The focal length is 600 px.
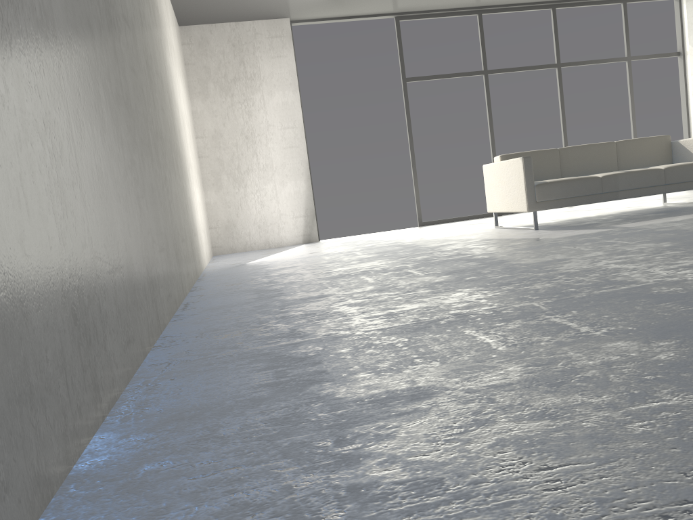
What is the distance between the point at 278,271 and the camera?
4121 millimetres

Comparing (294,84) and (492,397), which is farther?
(294,84)

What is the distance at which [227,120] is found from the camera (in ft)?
21.7

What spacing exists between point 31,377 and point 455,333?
44.9 inches

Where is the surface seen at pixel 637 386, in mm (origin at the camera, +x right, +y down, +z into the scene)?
(560, 243, 1154)

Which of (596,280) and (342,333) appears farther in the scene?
(596,280)

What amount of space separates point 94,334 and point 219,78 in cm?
567

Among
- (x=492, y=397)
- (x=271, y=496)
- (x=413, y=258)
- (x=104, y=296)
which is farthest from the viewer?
(x=413, y=258)

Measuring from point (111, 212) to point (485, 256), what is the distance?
2.32 metres

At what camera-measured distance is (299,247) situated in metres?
6.32

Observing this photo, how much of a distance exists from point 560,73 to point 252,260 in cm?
463

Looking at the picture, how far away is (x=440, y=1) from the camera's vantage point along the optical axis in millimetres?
6745

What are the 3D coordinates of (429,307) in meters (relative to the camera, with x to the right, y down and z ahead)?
(0.30, 0.17, 2.20)

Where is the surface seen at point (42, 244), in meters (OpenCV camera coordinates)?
(-0.56, -0.03, 1.11)

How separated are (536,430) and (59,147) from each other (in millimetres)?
1129

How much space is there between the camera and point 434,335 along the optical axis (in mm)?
1762

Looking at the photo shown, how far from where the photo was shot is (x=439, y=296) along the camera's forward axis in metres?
2.38

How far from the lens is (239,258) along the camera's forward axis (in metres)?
5.87

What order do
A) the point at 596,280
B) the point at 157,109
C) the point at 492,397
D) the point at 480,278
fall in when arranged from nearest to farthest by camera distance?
1. the point at 492,397
2. the point at 596,280
3. the point at 480,278
4. the point at 157,109

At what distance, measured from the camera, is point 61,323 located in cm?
116

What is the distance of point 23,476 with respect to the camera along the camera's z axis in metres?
0.89

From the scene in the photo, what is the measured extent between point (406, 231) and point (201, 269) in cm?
265

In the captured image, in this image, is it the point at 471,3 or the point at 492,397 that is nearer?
the point at 492,397
